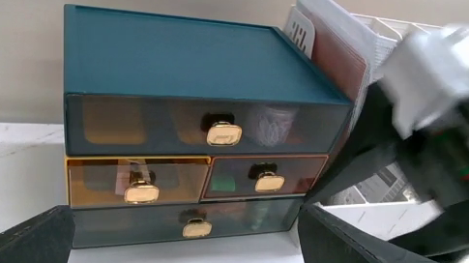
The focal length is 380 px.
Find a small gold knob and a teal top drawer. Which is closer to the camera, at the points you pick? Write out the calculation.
Small gold knob: pixel (198, 228), depth: about 50.2 cm
Teal top drawer: pixel (160, 84), depth: about 39.1 cm
Depths: 39.1 < 50.2
Closer to the camera: teal top drawer
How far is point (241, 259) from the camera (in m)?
0.53
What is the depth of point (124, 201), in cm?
44.8
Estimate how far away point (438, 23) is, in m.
0.74
